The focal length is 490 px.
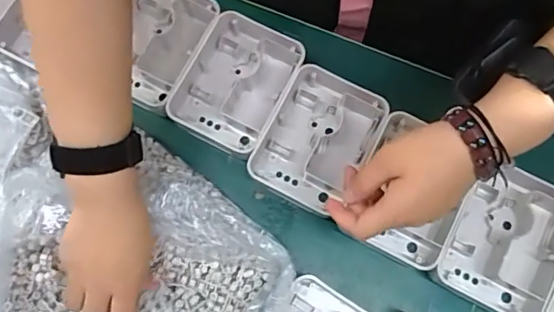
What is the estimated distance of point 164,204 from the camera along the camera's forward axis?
0.43m

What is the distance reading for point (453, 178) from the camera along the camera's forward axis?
1.093 ft

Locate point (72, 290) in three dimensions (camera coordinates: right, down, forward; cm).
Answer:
(-17.0, 11.2, 41.3)

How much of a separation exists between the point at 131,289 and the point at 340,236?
8.14 inches

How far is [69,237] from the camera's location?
1.282 feet

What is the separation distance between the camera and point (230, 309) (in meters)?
0.45

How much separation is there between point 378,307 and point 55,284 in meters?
0.30

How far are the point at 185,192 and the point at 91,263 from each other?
0.09 meters

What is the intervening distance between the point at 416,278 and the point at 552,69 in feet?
0.79

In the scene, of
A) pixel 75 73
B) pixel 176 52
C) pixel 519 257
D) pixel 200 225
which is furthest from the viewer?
pixel 176 52

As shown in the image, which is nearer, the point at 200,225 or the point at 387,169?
the point at 387,169

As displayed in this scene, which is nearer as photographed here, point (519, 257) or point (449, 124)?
point (449, 124)

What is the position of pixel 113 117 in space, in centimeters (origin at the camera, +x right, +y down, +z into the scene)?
(-11.8, -2.8, 35.8)

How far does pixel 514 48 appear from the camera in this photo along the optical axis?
35.7 cm

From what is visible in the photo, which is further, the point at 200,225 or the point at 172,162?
the point at 172,162

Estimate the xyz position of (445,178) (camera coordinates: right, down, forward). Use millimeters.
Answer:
(114, 15, 331)

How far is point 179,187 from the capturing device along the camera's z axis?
1.413 ft

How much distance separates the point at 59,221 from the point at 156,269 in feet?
0.31

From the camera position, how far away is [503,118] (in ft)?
1.09

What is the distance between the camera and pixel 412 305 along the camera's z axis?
1.528 ft

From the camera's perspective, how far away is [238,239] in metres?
0.43

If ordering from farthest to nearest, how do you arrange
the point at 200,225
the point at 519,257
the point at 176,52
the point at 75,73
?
the point at 176,52 → the point at 519,257 → the point at 200,225 → the point at 75,73

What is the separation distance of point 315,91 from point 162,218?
0.20 meters
